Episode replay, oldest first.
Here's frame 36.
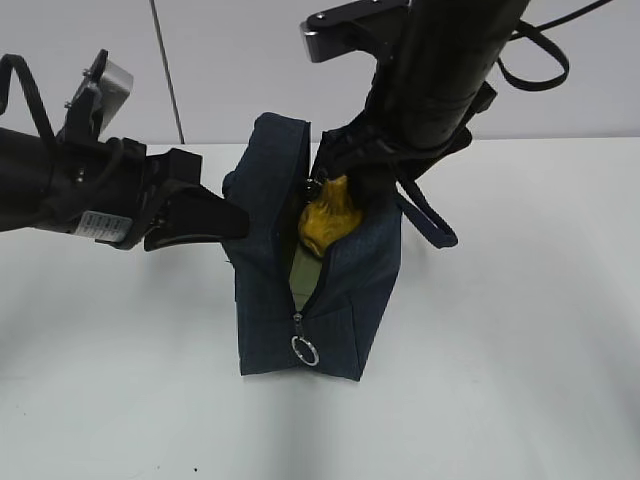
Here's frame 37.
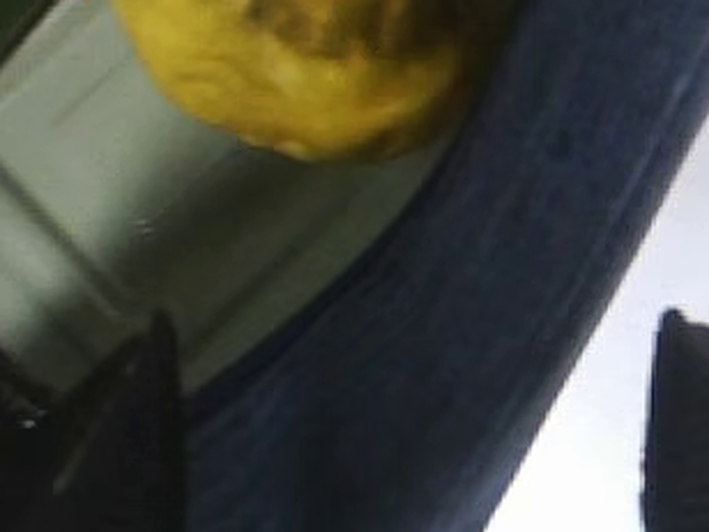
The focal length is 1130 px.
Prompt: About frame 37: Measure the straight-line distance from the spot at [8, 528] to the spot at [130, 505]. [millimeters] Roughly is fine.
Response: 18 millimeters

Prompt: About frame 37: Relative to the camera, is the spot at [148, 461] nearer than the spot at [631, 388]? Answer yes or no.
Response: Yes

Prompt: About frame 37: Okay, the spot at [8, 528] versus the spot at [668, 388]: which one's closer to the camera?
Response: The spot at [8, 528]

